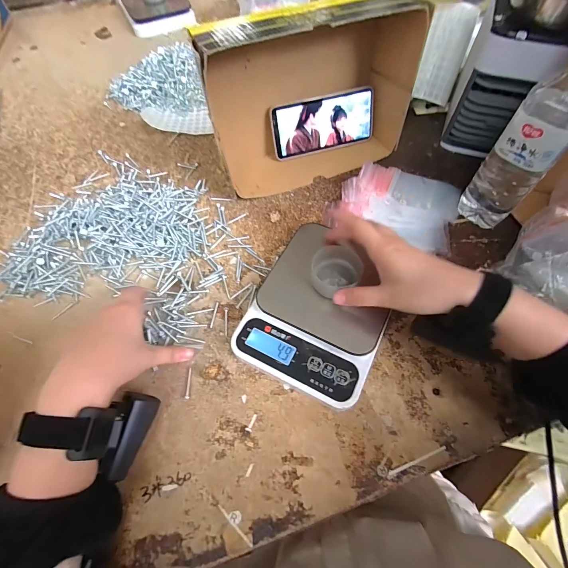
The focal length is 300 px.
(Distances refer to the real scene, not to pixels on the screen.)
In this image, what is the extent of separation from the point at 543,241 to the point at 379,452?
328mm

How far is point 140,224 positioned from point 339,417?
0.346 meters

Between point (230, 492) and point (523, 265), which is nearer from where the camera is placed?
point (230, 492)

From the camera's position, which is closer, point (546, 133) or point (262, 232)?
point (546, 133)

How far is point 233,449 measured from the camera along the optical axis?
0.975 feet

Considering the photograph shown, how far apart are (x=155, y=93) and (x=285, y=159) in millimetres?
305

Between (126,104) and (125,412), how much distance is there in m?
0.577

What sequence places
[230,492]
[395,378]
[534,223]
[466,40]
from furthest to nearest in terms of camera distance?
1. [466,40]
2. [534,223]
3. [395,378]
4. [230,492]

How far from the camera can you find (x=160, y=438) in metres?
0.303

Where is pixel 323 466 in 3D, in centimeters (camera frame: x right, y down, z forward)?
(3.7, 17.4, 28.9)

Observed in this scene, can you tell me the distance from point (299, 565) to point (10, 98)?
0.902m

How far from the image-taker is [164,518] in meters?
0.271

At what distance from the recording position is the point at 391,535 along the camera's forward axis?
304 millimetres

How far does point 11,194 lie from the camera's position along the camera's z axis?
0.475 meters

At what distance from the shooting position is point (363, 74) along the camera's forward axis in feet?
1.513

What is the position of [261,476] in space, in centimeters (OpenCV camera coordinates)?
(-2.2, 18.2, 28.6)

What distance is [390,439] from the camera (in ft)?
0.975

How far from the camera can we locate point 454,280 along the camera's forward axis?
24.9 cm

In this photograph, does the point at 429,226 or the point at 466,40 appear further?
the point at 466,40

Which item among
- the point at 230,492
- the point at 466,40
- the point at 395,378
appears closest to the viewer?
the point at 230,492

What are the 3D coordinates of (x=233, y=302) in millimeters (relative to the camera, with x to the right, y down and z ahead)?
(-63, 23, 376)

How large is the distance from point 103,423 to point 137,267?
0.214 m

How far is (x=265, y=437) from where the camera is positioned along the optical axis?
30.2 cm
